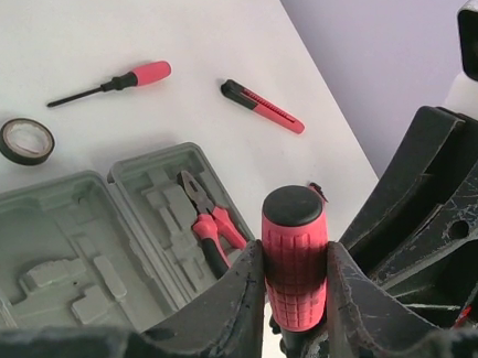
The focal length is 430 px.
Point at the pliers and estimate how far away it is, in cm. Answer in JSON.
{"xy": [214, 224], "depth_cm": 46.4}
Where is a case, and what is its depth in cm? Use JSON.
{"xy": [80, 249], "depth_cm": 37.0}
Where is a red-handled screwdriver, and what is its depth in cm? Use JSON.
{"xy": [295, 235], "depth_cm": 12.6}
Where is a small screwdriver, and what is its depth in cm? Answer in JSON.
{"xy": [148, 73], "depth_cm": 49.8}
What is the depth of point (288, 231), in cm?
12.5
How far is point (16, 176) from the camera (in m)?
0.365
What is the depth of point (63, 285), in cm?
34.5
